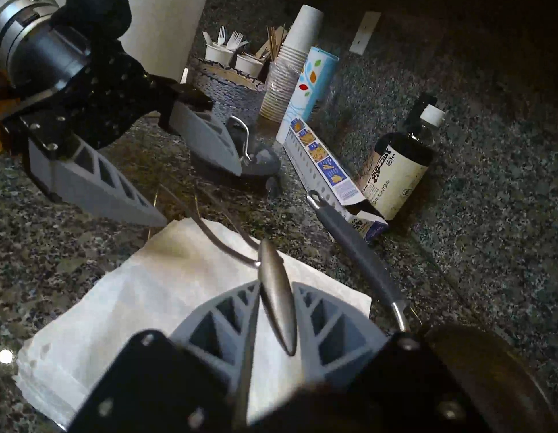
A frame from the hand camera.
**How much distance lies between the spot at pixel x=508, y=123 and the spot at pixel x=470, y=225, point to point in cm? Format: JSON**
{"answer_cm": 15.6}

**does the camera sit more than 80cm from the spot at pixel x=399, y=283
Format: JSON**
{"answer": false}

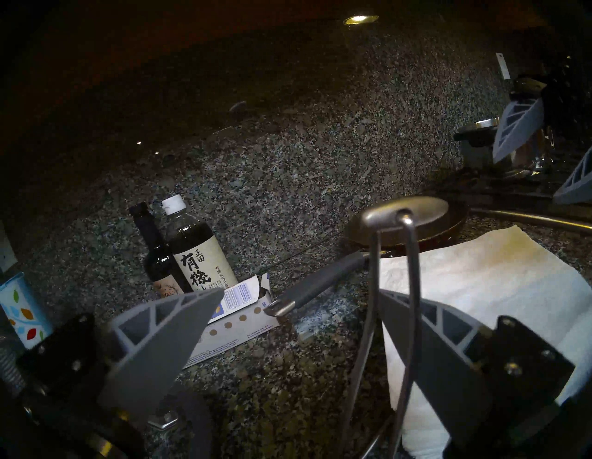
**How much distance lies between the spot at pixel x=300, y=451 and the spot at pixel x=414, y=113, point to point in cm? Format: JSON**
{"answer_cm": 67.3}

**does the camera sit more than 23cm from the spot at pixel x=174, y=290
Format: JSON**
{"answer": true}

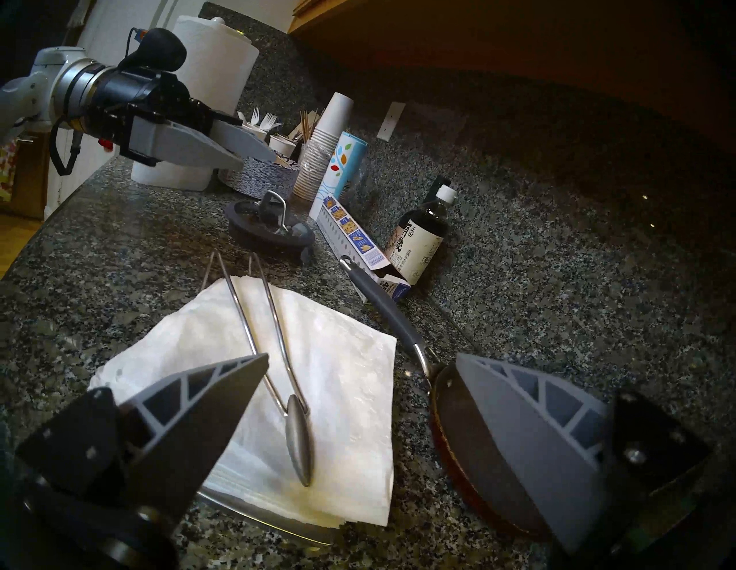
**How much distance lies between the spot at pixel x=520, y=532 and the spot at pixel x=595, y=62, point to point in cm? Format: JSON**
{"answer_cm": 52.9}

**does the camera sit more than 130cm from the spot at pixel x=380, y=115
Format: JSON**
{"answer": false}

